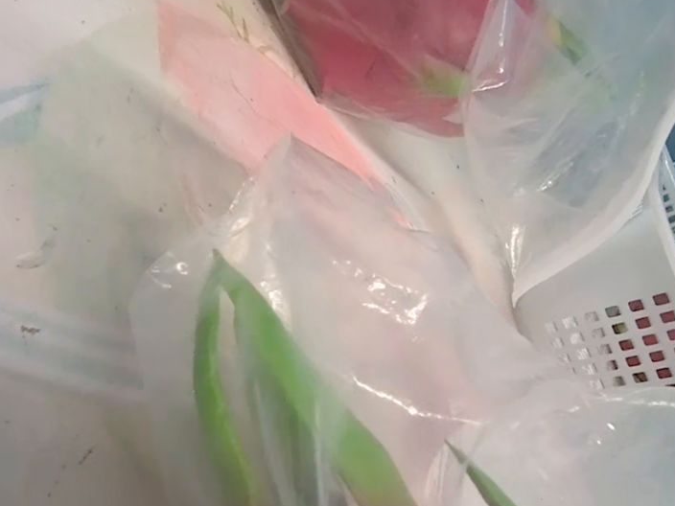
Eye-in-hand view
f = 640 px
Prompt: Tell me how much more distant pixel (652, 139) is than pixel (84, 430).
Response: roughly 2.8 inches

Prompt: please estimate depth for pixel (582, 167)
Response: roughly 9.9 inches

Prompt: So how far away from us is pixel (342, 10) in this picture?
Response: roughly 10.3 inches

